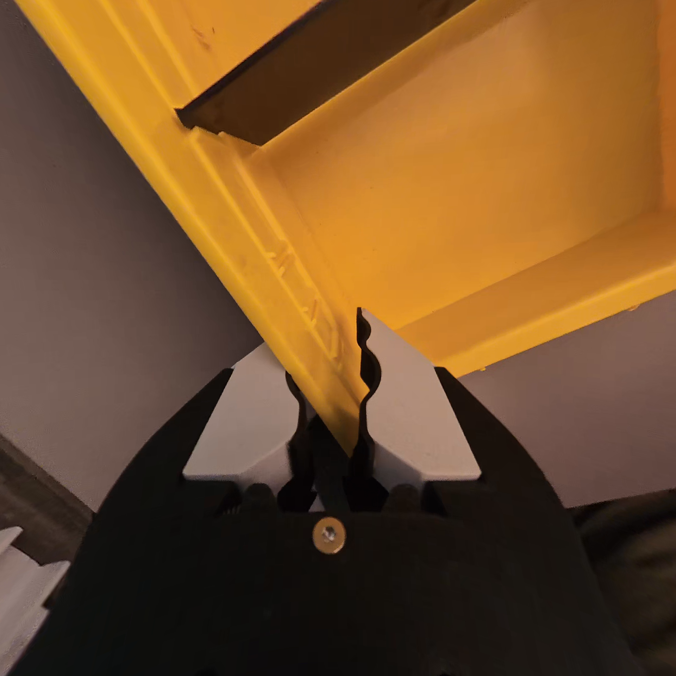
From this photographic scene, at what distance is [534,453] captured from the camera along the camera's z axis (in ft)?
0.831

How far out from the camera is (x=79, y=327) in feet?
0.639

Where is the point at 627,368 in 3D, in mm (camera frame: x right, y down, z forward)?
(217, 23, 213)

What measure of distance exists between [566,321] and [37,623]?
8.949 feet

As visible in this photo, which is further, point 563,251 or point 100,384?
point 100,384

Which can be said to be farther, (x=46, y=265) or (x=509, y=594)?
(x=46, y=265)

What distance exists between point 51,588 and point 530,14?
2.651m

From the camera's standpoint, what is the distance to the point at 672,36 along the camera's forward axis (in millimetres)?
131

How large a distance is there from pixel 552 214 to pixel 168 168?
197 mm

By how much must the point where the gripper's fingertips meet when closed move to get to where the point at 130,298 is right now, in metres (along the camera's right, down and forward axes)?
(-0.135, -0.012, 0.033)

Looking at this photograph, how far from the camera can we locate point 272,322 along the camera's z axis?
0.292 feet

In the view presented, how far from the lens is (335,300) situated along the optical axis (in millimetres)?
158

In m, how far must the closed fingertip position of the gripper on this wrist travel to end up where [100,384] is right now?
0.198

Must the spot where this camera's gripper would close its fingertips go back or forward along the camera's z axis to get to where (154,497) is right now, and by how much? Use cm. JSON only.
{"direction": "back", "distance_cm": 9.3}

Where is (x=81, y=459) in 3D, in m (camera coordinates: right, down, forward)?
(-0.227, 0.108, 0.252)

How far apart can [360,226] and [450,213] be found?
53mm

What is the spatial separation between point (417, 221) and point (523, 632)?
0.555 ft

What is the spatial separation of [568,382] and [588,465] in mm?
108

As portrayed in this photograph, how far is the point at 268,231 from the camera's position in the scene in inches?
4.37

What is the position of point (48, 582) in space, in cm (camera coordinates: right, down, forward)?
(-159.8, 134.9, 156.7)

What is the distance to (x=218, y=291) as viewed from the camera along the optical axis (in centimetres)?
18.4

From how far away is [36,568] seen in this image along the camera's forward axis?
1.634m

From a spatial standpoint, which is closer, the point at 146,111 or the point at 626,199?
the point at 146,111

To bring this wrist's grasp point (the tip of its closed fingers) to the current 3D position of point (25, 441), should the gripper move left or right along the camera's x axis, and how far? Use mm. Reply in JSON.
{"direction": "left", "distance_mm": 265}

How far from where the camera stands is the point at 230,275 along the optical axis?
0.268ft

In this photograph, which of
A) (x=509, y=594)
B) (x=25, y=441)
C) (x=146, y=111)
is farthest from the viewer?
(x=25, y=441)

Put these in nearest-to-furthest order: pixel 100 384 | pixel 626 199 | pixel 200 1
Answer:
1. pixel 200 1
2. pixel 626 199
3. pixel 100 384
